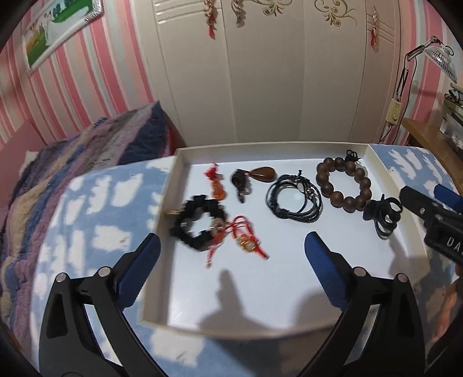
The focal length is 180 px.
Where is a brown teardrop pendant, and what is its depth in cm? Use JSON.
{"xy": [266, 173], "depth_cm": 24.5}
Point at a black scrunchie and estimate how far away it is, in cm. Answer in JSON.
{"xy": [209, 206], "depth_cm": 20.8}
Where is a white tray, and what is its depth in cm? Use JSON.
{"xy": [248, 296], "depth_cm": 15.3}
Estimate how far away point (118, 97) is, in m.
1.272
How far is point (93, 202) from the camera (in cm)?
24.7
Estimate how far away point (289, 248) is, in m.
0.182
